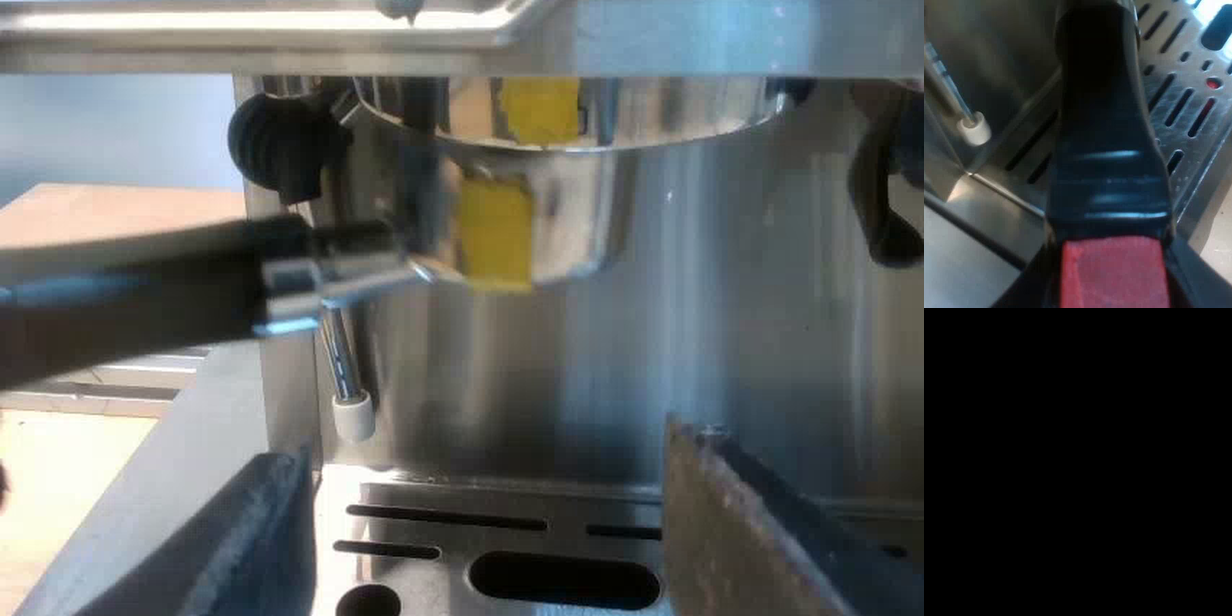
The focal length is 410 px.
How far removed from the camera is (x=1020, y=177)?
241 mm

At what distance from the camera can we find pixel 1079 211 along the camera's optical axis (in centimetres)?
8.4

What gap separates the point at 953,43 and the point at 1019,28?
0.165 feet

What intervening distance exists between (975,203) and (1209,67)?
178 millimetres

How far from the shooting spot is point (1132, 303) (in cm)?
7.7

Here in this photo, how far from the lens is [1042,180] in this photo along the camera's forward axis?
239mm

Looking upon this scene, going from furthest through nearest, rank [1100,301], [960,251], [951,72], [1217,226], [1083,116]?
[1217,226]
[960,251]
[951,72]
[1083,116]
[1100,301]

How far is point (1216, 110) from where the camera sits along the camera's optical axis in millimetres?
263

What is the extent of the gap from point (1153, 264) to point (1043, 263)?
2.6 centimetres

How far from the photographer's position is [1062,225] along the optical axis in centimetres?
8.4

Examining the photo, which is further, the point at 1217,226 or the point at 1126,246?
the point at 1217,226

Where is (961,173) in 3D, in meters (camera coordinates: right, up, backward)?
(-0.068, -0.011, -0.243)

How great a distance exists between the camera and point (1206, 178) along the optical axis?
0.783ft

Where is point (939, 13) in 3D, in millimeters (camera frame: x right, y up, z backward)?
(-55, 57, -171)

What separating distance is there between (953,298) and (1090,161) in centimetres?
15.3

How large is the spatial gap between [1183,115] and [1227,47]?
71mm

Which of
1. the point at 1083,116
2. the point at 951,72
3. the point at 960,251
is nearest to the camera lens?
the point at 1083,116

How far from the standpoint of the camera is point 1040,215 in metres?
0.228

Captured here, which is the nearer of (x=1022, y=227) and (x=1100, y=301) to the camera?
(x=1100, y=301)

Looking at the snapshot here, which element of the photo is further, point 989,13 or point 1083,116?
point 989,13

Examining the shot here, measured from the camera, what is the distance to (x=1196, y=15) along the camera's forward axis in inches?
12.30

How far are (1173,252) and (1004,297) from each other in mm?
40

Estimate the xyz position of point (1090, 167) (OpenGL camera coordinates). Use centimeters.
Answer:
(0.3, -0.3, -9.0)
